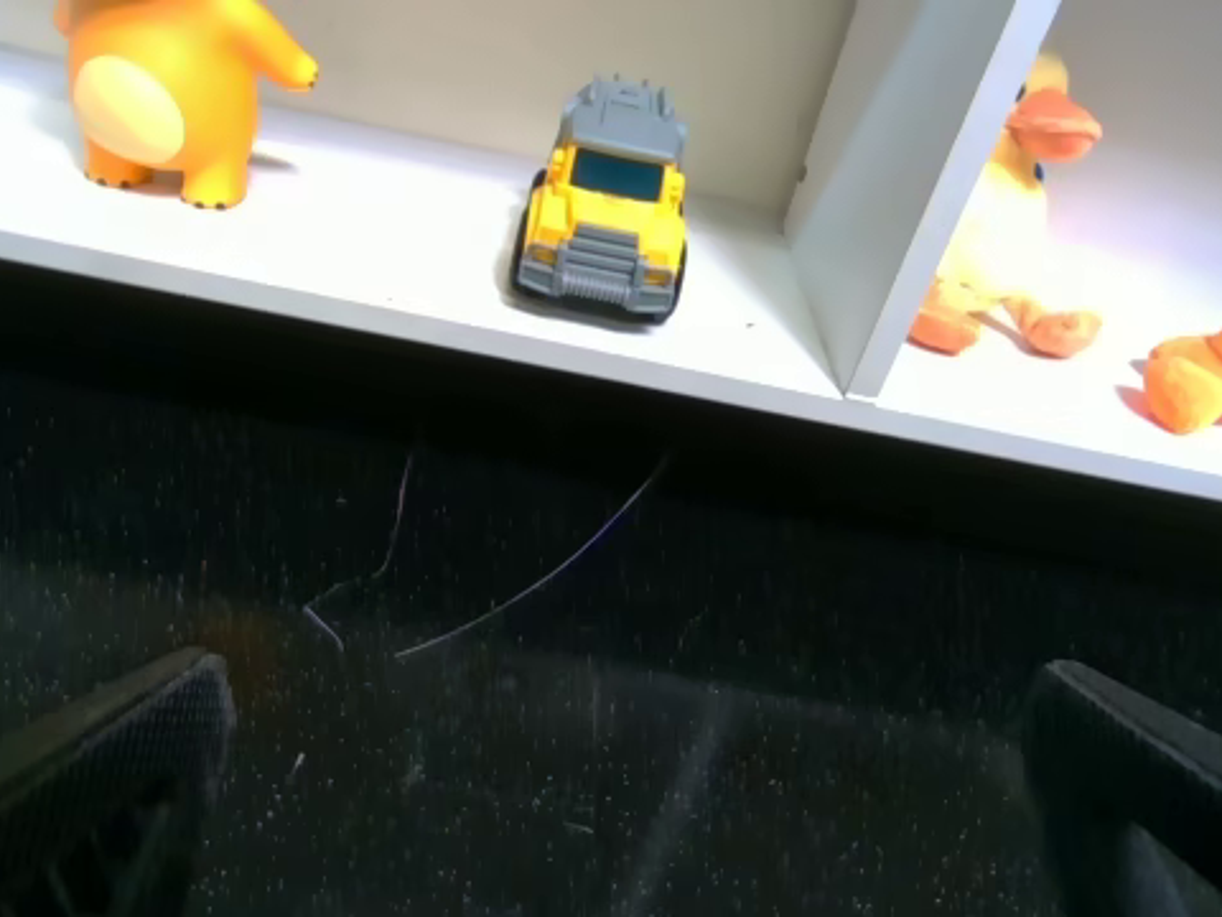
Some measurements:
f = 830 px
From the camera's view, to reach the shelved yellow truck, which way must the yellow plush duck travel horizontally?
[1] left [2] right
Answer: 1
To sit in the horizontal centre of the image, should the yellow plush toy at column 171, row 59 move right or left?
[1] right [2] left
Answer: 1
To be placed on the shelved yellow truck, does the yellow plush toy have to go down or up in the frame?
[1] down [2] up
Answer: 1
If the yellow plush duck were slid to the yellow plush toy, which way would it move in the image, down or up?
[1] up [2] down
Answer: 1
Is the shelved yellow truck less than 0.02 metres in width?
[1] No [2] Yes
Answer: 1
